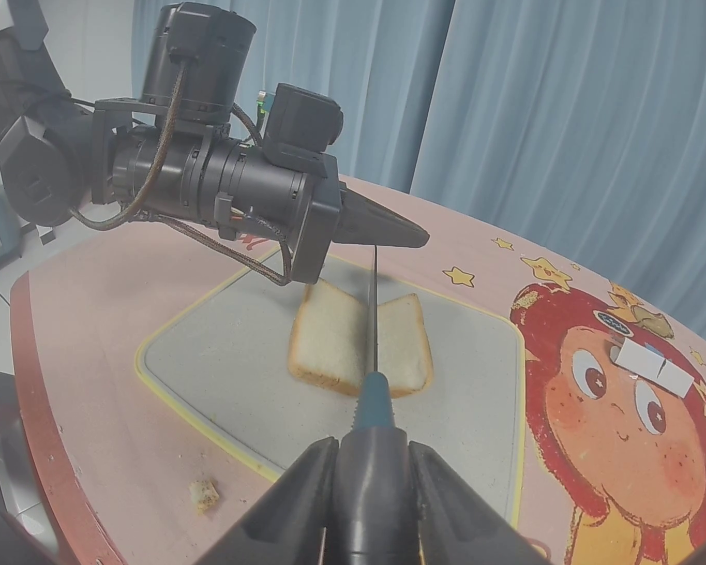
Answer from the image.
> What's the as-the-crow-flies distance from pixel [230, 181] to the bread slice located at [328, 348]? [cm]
11.5
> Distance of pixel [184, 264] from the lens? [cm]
25.0
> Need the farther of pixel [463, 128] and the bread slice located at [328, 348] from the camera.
pixel [463, 128]
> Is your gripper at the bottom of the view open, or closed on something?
It is closed around the handle of a knife.
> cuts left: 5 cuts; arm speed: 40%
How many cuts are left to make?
5 cuts
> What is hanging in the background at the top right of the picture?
A blue curtain
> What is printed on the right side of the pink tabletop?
It has a cartoon face with big eyes and red hair, with yellow stars nearby.
